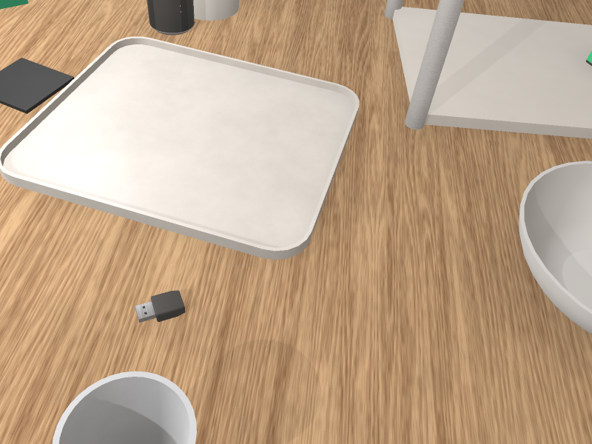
How far would I have to move to get from the tile at pixel [29, 84] to the tray at pixel [190, 145] in a straight line in mm? A rough figure will do. They're about 187 mm apart.
I need to know which of the tile at pixel [29, 84] and the USB stick at pixel [161, 307] is farther from the camera. Farther: the tile
Report the point-to-point distance between the USB stick at pixel [161, 307] and the spot at pixel [197, 377]. Answer in mm. A rough figure will do. Straight line: 57 mm.
Work out how far the tray at pixel [190, 145] is from the camera's viewpoint. Answer in mm. A rough figure will do. Somewhere near 519 mm.
distance from camera to the spot at pixel [152, 91] in mm? A rough figure will do. The depth is 570 mm.
